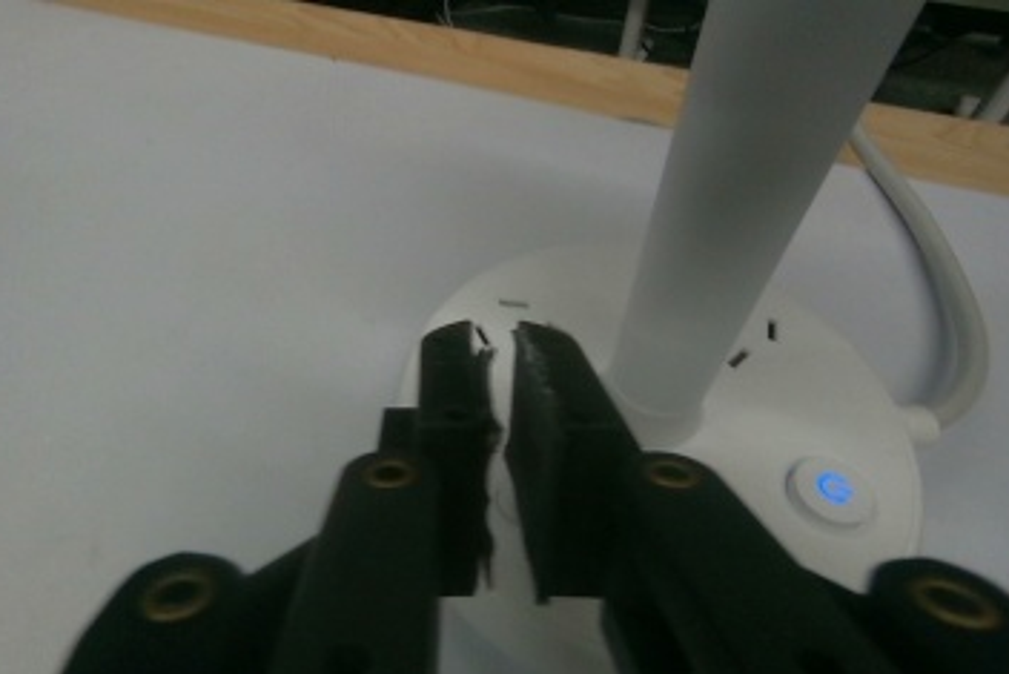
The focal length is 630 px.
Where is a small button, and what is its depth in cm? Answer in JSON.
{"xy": [838, 489], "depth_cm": 12.7}
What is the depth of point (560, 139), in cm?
26.2
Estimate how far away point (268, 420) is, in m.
0.18
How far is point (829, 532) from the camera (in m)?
0.12
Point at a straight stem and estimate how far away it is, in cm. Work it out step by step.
Location: (746, 187)
Endpoints: (666, 157), (797, 229)
Size in pixels = √((797 − 666)² + (229 − 157)²) = 149 px
Actual size ≈ 2.2 cm
Distance = focal length × actual size ÷ size in pixels = 630 × 2.2 ÷ 149 = 9.3 cm
